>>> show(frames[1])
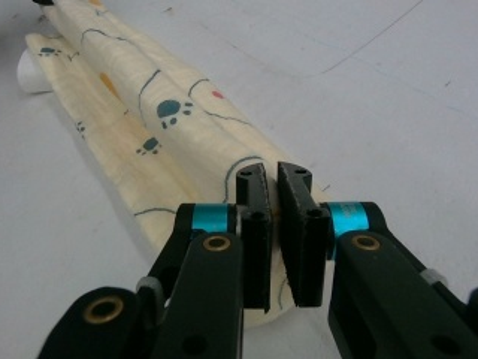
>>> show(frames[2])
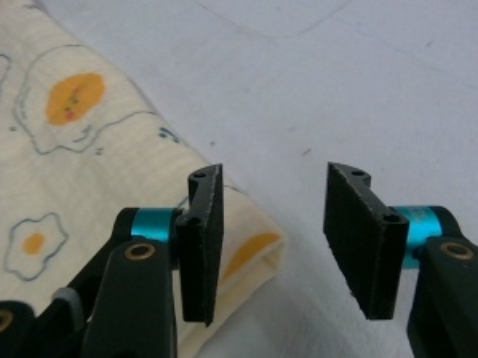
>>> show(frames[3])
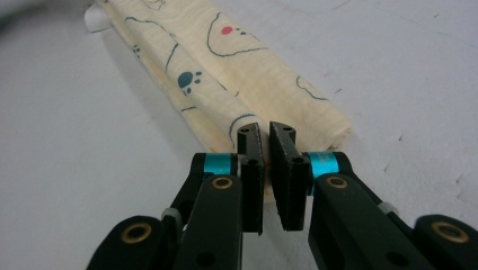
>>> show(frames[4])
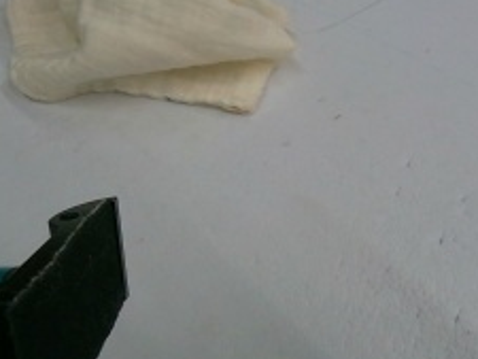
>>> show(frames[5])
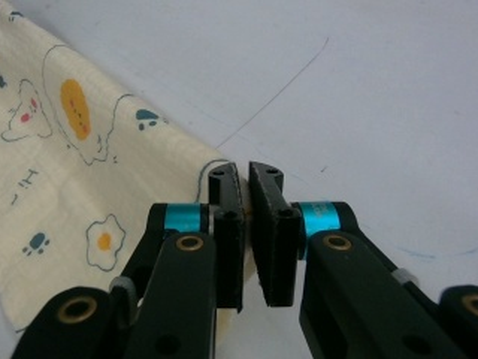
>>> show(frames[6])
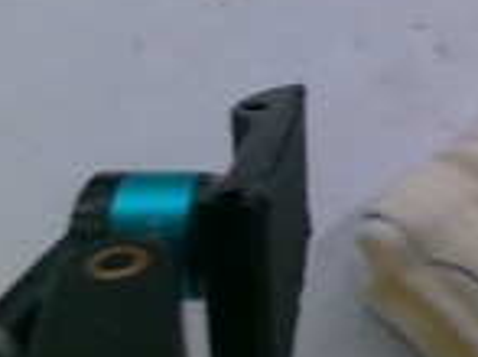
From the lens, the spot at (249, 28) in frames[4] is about 22.7 centimeters away.
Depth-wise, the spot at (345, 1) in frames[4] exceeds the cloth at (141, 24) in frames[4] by 9.7 centimeters.
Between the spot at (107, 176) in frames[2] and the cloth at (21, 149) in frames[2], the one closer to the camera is the spot at (107, 176) in frames[2].
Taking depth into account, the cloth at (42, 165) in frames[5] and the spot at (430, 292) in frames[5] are 23.1 centimeters apart.
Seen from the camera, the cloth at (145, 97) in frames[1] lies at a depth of 16.5 centimeters.
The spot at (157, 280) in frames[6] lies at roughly 6.8 centimeters from the camera.
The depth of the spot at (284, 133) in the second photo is 16.0 centimeters.
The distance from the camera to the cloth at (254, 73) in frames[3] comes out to 14.9 centimeters.
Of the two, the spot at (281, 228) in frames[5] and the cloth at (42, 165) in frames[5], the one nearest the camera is the spot at (281, 228) in frames[5].
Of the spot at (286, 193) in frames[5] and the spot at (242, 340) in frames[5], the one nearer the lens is the spot at (242, 340) in frames[5].
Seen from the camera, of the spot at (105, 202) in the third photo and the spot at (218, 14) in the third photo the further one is the spot at (218, 14) in the third photo.
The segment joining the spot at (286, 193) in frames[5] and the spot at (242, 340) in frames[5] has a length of 7.3 centimeters.
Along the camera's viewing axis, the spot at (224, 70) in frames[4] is 23.8 centimeters out.
